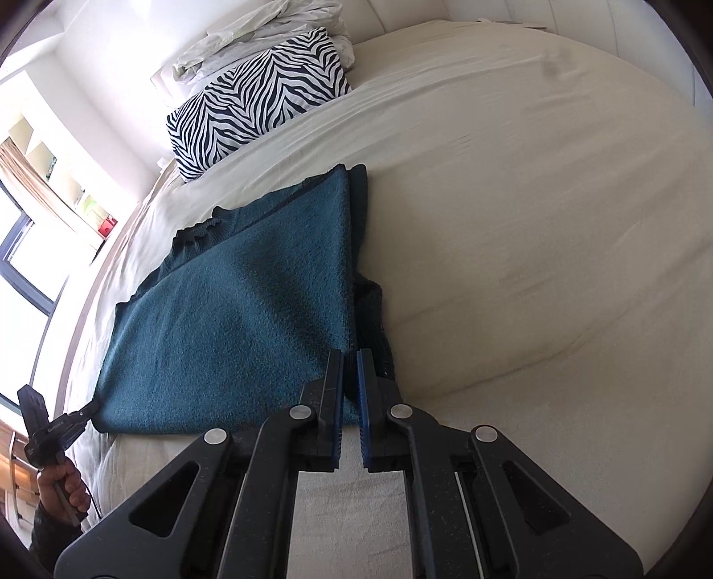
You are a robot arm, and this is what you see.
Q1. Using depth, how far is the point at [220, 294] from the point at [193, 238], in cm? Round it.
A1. About 20 centimetres.

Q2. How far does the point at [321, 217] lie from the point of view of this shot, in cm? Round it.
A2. About 25 centimetres.

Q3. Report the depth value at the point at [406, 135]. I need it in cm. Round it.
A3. About 30 centimetres.

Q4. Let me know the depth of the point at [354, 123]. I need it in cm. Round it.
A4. About 38 centimetres.

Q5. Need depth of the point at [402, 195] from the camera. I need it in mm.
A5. About 239 millimetres.

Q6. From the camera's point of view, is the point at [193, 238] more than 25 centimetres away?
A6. Yes.

